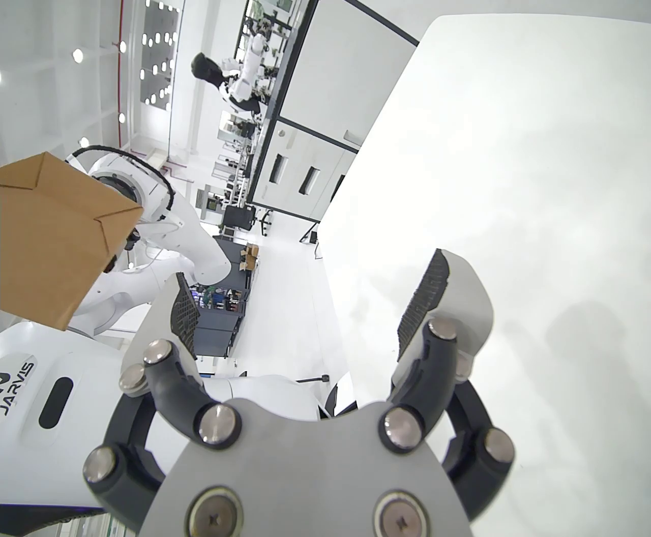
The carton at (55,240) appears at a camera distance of 5 inches.
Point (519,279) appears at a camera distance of 10 inches.
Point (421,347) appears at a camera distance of 3 inches.
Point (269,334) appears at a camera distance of 121 inches.
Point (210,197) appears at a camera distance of 236 inches.
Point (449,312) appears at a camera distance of 3 inches.
